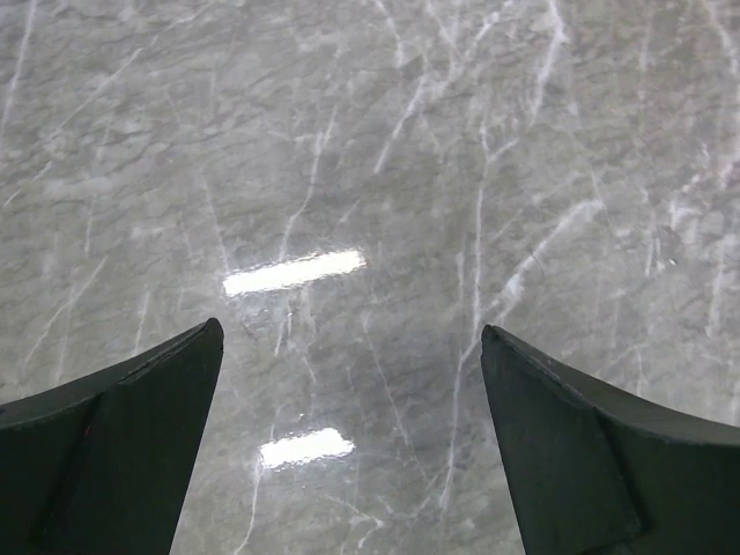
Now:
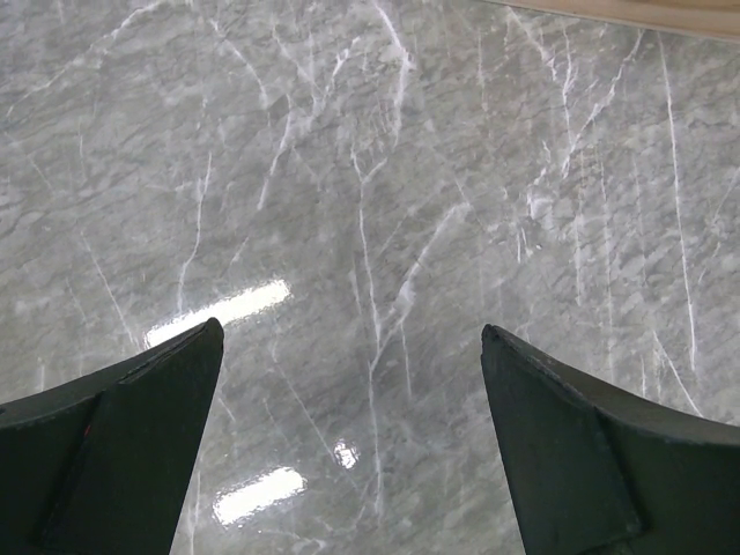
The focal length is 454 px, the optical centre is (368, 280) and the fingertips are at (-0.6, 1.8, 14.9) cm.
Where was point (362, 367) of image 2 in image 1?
[453, 355]
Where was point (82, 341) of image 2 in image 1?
[185, 276]
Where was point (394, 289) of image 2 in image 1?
[502, 280]
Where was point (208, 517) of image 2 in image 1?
[274, 470]
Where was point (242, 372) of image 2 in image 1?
[330, 336]
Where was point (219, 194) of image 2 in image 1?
[337, 151]
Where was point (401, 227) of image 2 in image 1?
[521, 215]
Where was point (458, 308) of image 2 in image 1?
[567, 313]
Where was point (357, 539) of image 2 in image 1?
[416, 527]
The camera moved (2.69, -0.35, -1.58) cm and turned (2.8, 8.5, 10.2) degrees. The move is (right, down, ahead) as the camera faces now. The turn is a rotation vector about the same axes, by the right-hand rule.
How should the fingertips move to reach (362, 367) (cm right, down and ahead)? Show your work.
Same point in image 1: (453, 355)
Lens distortion: small
With the camera's turn undone = (453, 355) rotated by (-2.8, -8.5, -10.2) degrees = (399, 366)
Disparity in x = 399 − 362 = 37 px
Pixels from centre = 399 − 368 = 31 px
Depth = (focal length × move right − pixels from centre × move ahead) / disparity = (454 × 2.69 − 31 × (-1.58)) / 37 = (1221.26 − (-48.98)) / 37 = 1270.24 / 37 = 34.3 cm
Right of the camera = (x − centre x) × depth / focal length = (362 − 368) × 34.3 / 454 = -0.5 cm
Down from the camera = (y − centre y) × depth / focal length = (367 − 280) × 34.3 / 454 = 6.6 cm
Offset = (right, down, depth) − fingertips = (-0.5, 6.6, 34.3) − (-0.6, 1.8, 14.9) = (0.1, 4.8, 19.4) cm
Between the fingers? no
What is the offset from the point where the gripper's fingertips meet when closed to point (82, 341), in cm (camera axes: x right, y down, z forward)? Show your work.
Same point in image 1: (185, 276)
Lens distortion: small, but the point shifts too little to triangulate reliably
Depth by eye ≈ 31.7 cm
Right of the camera ≈ -20.2 cm
Down from the camera ≈ 4.3 cm
Offset = (right, down, depth) − fingertips = (-20.2, 4.3, 31.7) − (-0.6, 1.8, 14.9) = (-19.6, 2.5, 16.8) cm
Between the fingers? no
